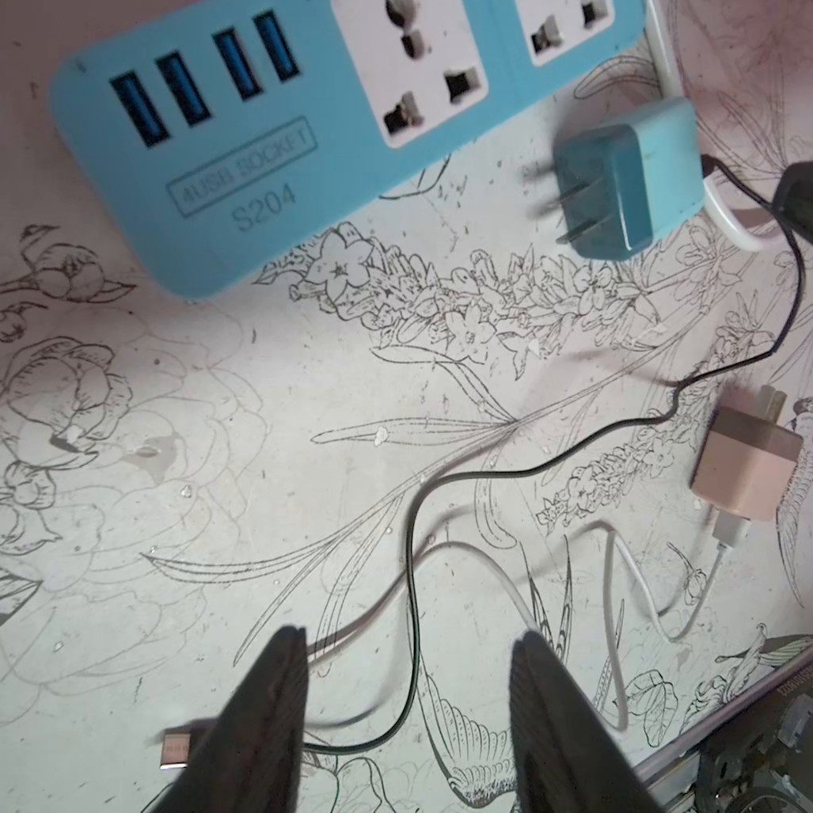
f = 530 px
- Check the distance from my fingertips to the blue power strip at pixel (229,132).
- 10.4 cm
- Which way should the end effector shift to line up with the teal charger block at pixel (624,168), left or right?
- Right
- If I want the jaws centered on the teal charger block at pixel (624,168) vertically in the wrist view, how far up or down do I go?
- Up 6.1 cm
